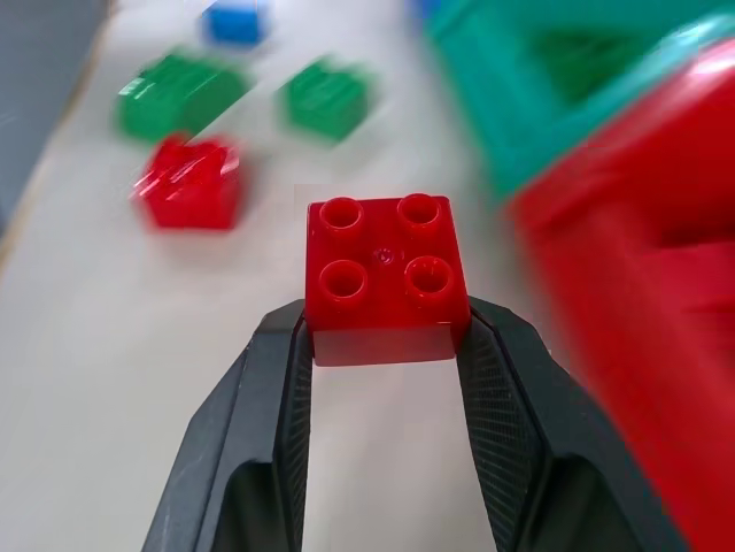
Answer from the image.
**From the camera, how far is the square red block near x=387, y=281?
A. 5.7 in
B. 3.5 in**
B

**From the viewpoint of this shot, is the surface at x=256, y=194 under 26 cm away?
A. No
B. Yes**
B

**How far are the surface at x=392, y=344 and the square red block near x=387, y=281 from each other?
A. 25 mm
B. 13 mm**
B

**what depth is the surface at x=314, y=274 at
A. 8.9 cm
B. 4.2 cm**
A

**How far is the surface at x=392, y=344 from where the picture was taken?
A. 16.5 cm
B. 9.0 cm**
B

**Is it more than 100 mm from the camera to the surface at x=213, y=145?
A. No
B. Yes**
B

